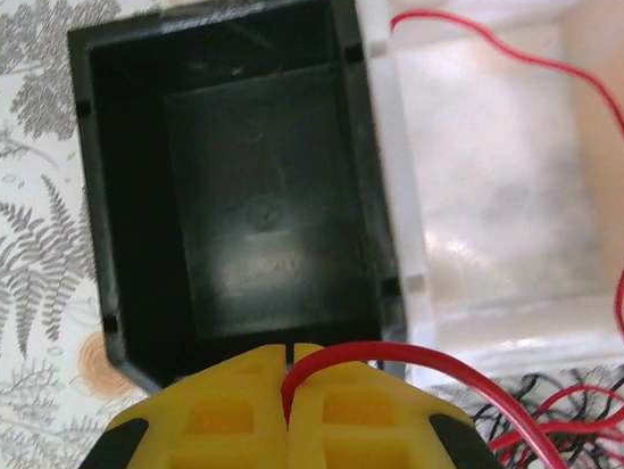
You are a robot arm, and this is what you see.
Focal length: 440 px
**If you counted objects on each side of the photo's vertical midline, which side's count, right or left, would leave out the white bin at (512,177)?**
left

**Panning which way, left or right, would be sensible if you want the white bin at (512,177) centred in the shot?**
right

